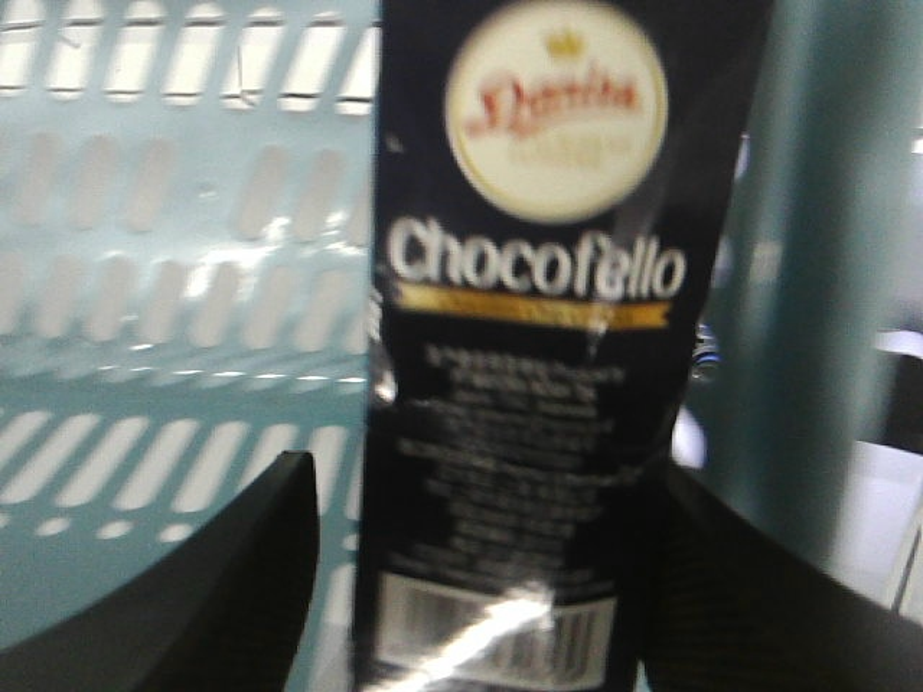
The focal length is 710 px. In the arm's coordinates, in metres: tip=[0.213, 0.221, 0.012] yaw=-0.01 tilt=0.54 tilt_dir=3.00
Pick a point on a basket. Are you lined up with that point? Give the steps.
Basket: at (183, 137)
Spot straight below the gripper: (465, 501)
Gap right in the picture: about -0.134 m
Gap up in the picture: about 0.051 m
Picture right, in the arm's axes = (cos(yaw), sin(yaw)) = (cos(-0.01), sin(-0.01)) = (1.000, -0.010)
Picture up, in the arm's axes = (-sin(yaw), cos(yaw)) = (0.010, 1.000)
Move = gap right * picture right + gap up * picture up = -0.134 * (1.000, -0.010) + 0.051 * (0.010, 1.000) = (-0.133, 0.052) m
New position = tip + move = (0.213, 0.221) + (-0.133, 0.052) = (0.080, 0.273) m
Distance to move = sqrt((-0.133)^2 + 0.052^2) = 0.143 m
Lined up (within 0.02 m)? 0.143 >= 0.02, so no
